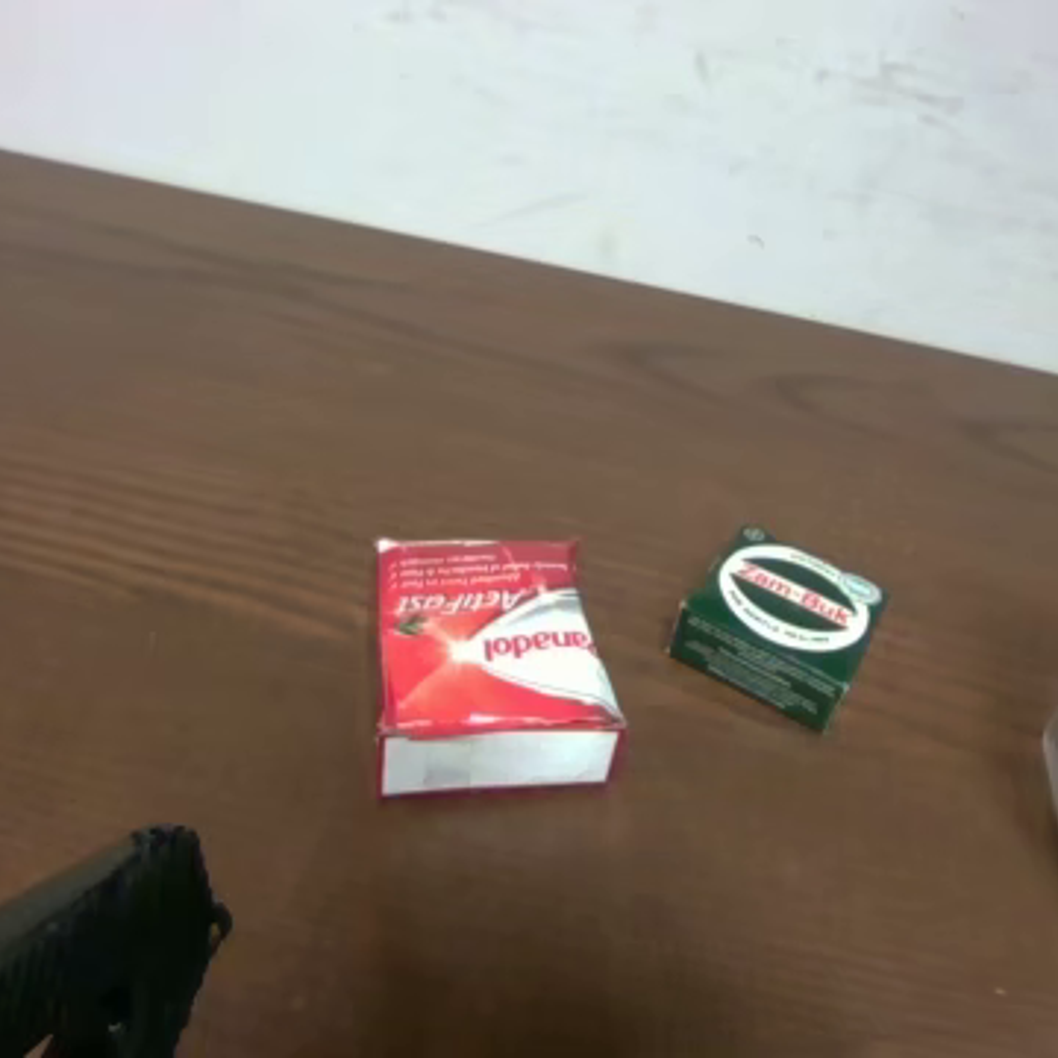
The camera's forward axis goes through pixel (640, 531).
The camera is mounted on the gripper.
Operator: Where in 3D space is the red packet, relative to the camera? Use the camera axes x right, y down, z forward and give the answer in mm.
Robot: (-39, 52, 267)
